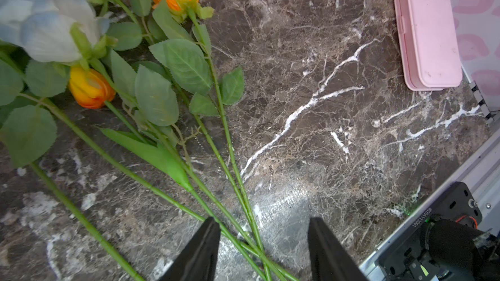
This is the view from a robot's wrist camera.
How far is it, along the gripper's heading, from the fingertips to the bluish white rose?
[A] 67 millimeters
[B] 184 millimeters
[C] 304 millimeters
[D] 111 millimeters
Answer: [D] 111 millimeters
How far is it, along the gripper's heading, from the fingertips to the orange tulip bud?
[A] 190 millimeters
[B] 301 millimeters
[C] 120 millimeters
Answer: [C] 120 millimeters
what sideways move puts the gripper in line with the bluish white rose?
[A] left 178 millimeters
[B] right 178 millimeters
Answer: [A] left 178 millimeters
Where's the orange tulip bud relative to the claw, left or right?
[A] right
[B] left
Answer: [B] left
The orange tulip bud - up or down from the gripper's centerline in the wrist image?
[A] up
[B] down
Answer: [A] up
Looking at the wrist camera feed, what's the up/down separation between the bluish white rose and the gripper's pointing line?
[A] up 83 millimeters
[B] down 83 millimeters
Answer: [A] up 83 millimeters
